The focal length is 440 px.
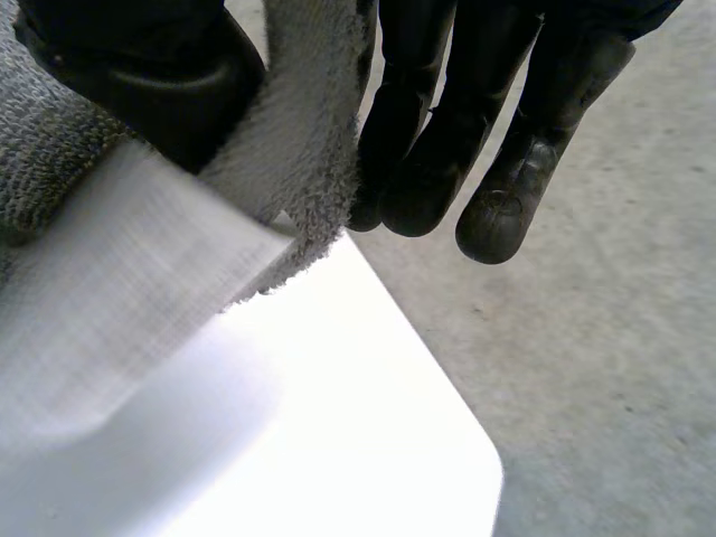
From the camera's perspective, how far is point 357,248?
29.74 inches

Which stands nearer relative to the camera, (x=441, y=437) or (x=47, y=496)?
(x=47, y=496)

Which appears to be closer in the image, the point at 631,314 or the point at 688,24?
the point at 688,24

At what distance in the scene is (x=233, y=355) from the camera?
0.43 meters

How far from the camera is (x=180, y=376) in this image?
0.38 m

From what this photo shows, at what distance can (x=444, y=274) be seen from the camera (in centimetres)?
70.5

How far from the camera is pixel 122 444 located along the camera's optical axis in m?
0.31

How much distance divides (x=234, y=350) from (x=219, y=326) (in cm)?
2.9

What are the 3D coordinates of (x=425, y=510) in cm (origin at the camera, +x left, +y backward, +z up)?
(-8.3, -50.8, -28.6)

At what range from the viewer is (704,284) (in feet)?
1.84

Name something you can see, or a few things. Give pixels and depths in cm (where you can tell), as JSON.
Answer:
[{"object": "towel", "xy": [303, 124]}, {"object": "grey floor", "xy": [615, 370], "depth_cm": 62.6}]

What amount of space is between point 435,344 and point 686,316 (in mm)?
348

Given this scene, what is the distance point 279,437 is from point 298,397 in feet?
0.18

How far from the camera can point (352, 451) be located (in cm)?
47.4

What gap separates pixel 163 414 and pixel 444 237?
0.48 meters

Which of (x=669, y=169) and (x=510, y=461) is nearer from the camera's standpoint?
(x=669, y=169)

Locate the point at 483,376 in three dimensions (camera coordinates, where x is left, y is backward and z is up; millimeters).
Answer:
(-210, -713, -181)

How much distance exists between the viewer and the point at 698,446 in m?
0.60
